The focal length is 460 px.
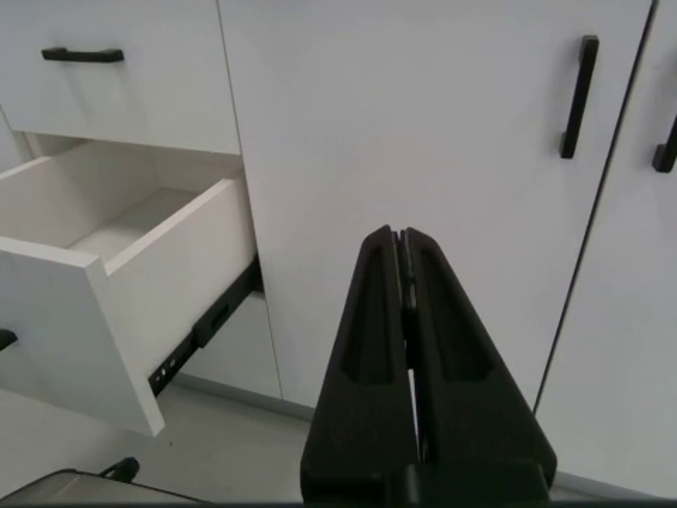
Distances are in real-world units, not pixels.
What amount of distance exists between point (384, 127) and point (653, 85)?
0.247m

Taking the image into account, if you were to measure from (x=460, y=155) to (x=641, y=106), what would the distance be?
16.5cm

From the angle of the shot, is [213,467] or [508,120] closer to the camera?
[508,120]

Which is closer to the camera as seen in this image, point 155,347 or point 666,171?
point 666,171

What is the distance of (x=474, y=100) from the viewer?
43.8cm

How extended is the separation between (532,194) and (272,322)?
420 millimetres

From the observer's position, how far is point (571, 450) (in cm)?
63.6

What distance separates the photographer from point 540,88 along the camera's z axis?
41.1cm

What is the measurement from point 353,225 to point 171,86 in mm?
268

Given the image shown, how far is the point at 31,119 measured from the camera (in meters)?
0.665

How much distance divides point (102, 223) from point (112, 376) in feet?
1.372

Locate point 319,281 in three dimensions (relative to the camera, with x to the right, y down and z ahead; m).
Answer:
(-0.023, 0.038, 0.632)

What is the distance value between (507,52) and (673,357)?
1.287ft

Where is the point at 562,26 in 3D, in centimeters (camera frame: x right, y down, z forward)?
(19.1, -19.4, 38.1)

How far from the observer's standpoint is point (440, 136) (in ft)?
1.538

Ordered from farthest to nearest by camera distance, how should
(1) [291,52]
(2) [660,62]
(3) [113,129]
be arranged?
(3) [113,129] → (1) [291,52] → (2) [660,62]

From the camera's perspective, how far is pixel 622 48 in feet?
1.222

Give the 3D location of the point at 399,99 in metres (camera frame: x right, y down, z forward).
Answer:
(0.063, -0.156, 0.464)

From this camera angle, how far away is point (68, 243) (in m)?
0.754

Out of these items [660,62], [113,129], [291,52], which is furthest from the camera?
[113,129]

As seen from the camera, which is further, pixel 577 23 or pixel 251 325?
pixel 251 325

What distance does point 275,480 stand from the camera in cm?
79.1

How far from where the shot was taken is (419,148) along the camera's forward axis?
48.4cm
